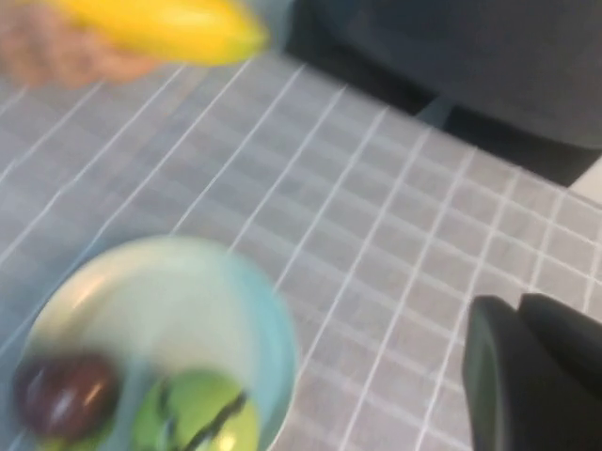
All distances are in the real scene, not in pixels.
Q: Find the distance between the spot at (x=557, y=403) and the spot at (x=561, y=332).
A: 2.6 cm
Q: distance between the spot at (x=81, y=434) and the spot at (x=480, y=378)?
A: 30.5 cm
Q: Out of the spot at (x=561, y=332) and the spot at (x=556, y=434), which is closer in?
A: the spot at (x=556, y=434)
Q: Let me know the depth of the spot at (x=81, y=434).
A: 35.0 cm
Q: Need to know the nearer one: the spot at (x=593, y=427) or the spot at (x=480, y=378).
A: the spot at (x=593, y=427)
Q: how far is the spot at (x=588, y=390) from the spot at (x=556, y=434) in real life
A: 1.7 cm
